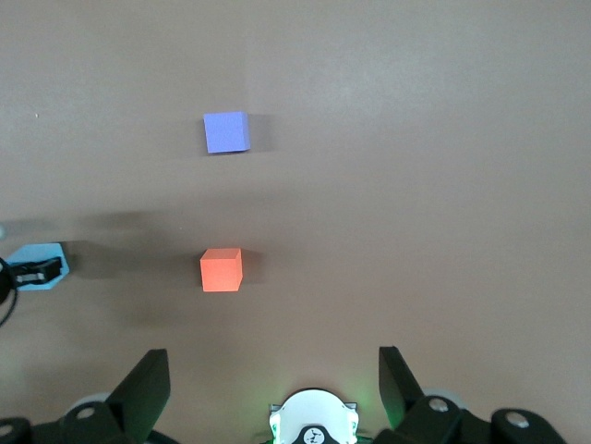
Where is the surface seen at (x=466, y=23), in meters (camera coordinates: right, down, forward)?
(0.268, -0.317, 0.561)

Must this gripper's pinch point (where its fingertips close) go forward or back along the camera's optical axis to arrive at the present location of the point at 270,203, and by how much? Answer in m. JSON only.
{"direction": "forward", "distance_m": 0.480}

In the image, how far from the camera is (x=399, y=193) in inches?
24.97

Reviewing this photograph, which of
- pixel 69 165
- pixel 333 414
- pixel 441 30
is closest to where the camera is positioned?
pixel 441 30

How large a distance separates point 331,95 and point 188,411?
2.306 feet

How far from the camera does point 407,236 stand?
2.146 feet

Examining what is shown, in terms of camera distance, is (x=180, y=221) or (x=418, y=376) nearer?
(x=180, y=221)

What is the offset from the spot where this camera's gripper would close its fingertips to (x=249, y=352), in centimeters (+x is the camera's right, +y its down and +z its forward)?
(-8.7, 20.3, 56.0)

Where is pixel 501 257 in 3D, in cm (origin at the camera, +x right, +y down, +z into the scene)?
(38.0, 6.4, 66.1)

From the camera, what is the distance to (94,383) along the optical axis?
75.1cm

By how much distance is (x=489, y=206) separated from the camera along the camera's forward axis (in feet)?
2.09

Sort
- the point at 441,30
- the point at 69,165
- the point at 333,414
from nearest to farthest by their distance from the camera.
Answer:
the point at 441,30 → the point at 69,165 → the point at 333,414

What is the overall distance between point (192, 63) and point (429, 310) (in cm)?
61.9

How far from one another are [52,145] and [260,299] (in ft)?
1.52

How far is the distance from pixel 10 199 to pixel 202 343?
1.469ft

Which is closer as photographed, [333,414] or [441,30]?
[441,30]

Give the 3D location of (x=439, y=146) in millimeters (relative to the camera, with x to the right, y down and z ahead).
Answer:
(243, -132, 612)

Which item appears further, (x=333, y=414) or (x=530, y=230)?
(x=333, y=414)

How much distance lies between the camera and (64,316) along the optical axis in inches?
28.01

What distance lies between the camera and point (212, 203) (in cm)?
64.6

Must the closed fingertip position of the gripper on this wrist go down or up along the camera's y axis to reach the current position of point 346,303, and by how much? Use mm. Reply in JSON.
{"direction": "down", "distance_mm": 95}

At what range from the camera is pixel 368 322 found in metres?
0.70

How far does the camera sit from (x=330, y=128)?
608 mm

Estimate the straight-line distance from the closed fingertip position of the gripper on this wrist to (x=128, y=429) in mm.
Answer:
67

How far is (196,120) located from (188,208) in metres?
0.16

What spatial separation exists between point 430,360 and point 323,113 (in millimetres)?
528

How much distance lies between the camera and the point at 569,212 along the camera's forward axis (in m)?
0.64
